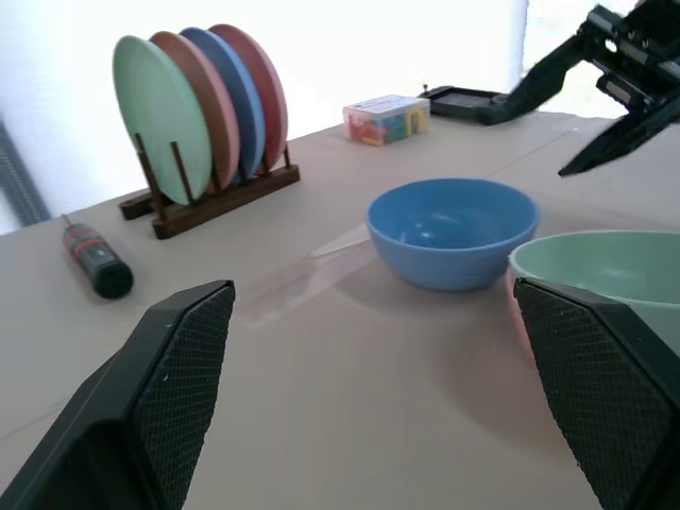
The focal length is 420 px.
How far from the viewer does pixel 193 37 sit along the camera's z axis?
0.45 m

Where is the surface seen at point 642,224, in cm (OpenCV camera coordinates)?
(26.4, -3.1, 36.5)

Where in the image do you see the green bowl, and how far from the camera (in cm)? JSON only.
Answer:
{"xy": [600, 271], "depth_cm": 27.7}

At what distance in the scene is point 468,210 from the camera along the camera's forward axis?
378 mm

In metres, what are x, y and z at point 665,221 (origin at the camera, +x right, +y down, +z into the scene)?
(0.284, -0.033, 0.363)

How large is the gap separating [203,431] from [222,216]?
46.6 centimetres

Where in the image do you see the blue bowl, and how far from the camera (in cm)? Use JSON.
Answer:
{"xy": [452, 230], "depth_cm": 38.0}

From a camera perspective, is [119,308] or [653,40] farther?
[119,308]

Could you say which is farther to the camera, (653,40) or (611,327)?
(653,40)

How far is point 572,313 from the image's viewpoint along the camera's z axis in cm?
7.9

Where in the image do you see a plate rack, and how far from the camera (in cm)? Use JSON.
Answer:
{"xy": [208, 198], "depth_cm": 51.4}

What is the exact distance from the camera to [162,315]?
0.08m

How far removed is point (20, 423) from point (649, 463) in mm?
343

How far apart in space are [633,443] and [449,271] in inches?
9.22

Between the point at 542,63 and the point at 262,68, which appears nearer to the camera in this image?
the point at 542,63

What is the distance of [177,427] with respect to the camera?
6.8 cm

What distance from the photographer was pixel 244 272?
403mm

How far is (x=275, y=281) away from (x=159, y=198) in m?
0.20

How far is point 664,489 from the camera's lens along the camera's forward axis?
61 millimetres

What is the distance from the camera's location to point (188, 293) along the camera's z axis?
0.09m
